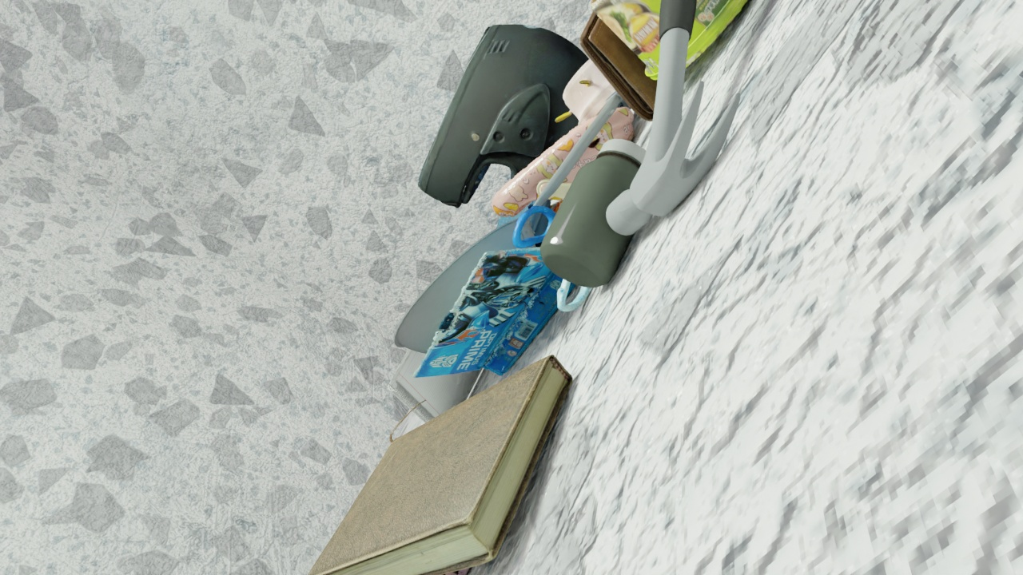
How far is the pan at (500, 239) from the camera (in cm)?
78.6
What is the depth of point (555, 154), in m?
0.815
